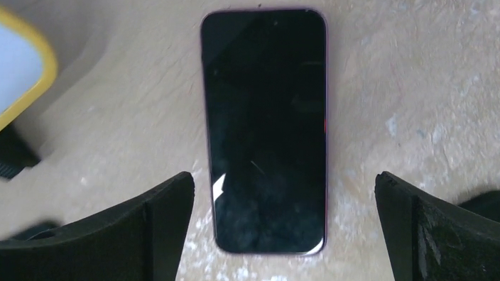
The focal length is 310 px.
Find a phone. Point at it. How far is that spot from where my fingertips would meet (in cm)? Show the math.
Where the fingertips would meet: at (284, 178), depth ≈ 15.0 cm
Phone: at (263, 45), depth ≈ 17.1 cm
Forward = object depth − fingertip depth = 17.1 − 15.0 = 2.1 cm
Right of the fingertips ≈ -1.2 cm
Down from the fingertips ≈ -7.2 cm
Distance = √(forward² + right² + down²) = √(2.1² + (-1.2)² + (-7.2)²) = 7.6 cm
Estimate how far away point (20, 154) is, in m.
0.184
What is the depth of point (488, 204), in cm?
17.9
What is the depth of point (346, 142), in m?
0.186
